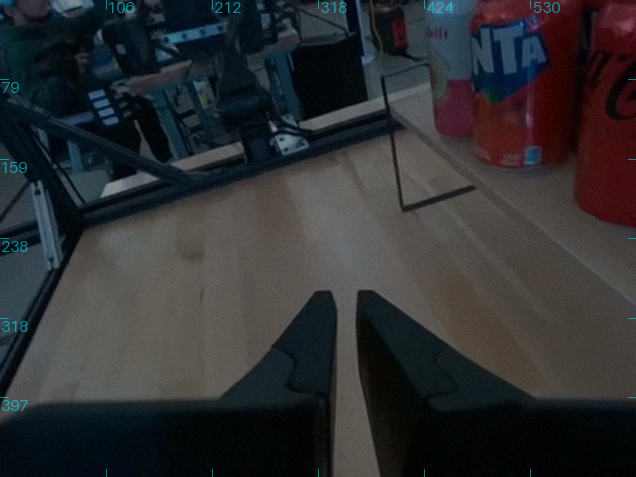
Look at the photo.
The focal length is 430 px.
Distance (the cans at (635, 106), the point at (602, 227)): 77 millimetres.
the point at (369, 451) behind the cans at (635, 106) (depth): 124 millimetres.
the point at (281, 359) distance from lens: 69 millimetres.
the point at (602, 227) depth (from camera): 256 millimetres.
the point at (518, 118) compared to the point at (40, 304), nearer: The point at (518, 118).
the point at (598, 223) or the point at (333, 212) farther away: The point at (333, 212).
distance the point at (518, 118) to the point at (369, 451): 263 millimetres.
